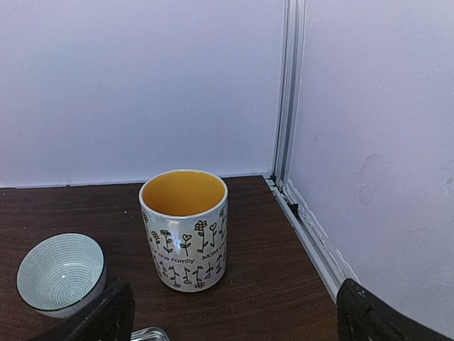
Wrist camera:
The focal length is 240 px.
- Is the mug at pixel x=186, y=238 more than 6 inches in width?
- No
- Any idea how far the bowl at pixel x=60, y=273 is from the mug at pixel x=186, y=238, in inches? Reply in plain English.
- The actual distance between the bowl at pixel x=60, y=273 and the mug at pixel x=186, y=238 is close to 7.2 inches.
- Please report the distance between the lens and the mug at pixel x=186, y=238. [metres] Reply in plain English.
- The mug at pixel x=186, y=238 is at a depth of 0.207 metres.
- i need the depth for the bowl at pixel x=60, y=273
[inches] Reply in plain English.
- Seen from the camera, the bowl at pixel x=60, y=273 lies at a depth of 8.9 inches.
